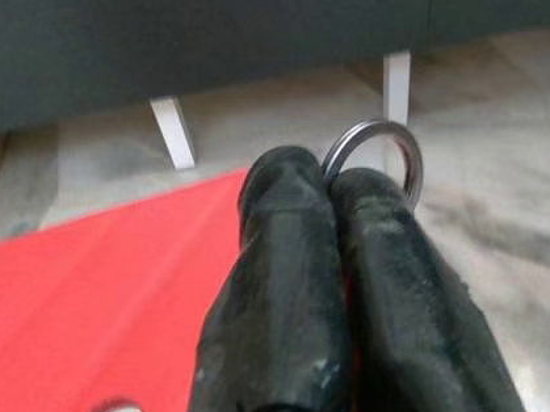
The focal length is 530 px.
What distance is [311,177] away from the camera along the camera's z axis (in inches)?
3.27

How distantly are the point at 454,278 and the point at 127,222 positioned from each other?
277mm

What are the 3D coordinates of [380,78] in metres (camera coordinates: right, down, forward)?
(0.225, -0.273, 1.102)

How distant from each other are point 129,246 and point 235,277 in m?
0.249

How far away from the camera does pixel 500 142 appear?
0.918 m

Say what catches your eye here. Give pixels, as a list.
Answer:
- round metal key ring (376,156)

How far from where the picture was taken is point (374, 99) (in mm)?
1055

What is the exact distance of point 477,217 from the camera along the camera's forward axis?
0.820 metres

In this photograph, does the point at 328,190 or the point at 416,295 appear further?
the point at 328,190

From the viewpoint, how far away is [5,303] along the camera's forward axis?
0.289 m

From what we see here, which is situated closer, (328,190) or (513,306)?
(328,190)

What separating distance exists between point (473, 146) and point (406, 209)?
0.916 metres

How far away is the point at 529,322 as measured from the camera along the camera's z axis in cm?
69.6

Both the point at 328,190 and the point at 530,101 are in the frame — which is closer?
the point at 328,190

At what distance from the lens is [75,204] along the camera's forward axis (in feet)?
3.170

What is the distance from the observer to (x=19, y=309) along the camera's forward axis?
0.931ft

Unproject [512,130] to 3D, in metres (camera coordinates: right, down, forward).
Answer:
(0.436, -0.138, 0.933)

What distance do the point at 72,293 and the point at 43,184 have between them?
805 millimetres
